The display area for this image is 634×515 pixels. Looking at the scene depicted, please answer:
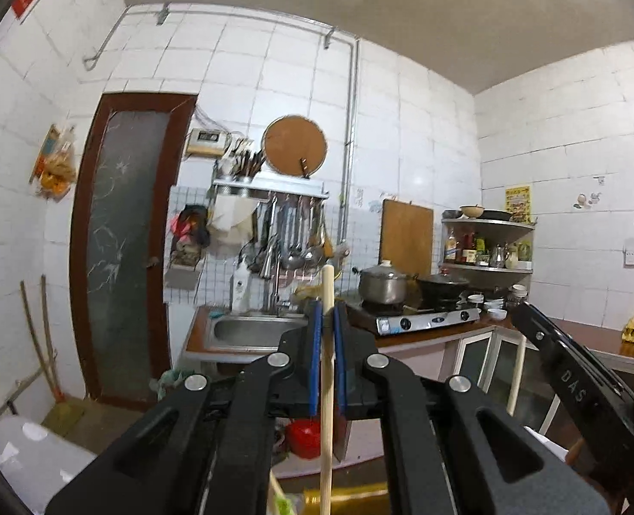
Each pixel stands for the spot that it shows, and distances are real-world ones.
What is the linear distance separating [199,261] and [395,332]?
37.77 inches

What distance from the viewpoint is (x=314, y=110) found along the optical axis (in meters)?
1.395

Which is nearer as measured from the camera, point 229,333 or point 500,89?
point 229,333

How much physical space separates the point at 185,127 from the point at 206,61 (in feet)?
1.535

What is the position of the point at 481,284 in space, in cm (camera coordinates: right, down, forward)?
(132.3, 23.0, 183.2)

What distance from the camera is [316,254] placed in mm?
1374

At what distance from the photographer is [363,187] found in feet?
5.022

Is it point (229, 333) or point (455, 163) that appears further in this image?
point (455, 163)

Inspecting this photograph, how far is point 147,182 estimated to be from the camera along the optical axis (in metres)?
1.136

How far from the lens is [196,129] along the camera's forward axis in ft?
3.797

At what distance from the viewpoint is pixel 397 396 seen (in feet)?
0.202

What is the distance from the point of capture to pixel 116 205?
42.88 inches

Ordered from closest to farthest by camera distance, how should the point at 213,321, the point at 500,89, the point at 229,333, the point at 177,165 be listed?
the point at 229,333 → the point at 213,321 → the point at 177,165 → the point at 500,89

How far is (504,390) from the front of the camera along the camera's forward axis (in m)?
1.100

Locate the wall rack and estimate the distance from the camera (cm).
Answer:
[270, 186], 126.3 cm

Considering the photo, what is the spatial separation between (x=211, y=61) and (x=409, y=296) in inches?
72.66

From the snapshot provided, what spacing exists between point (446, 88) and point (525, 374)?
229.9 cm

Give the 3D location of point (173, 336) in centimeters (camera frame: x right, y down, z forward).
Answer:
(-76.6, 43.0, 122.3)
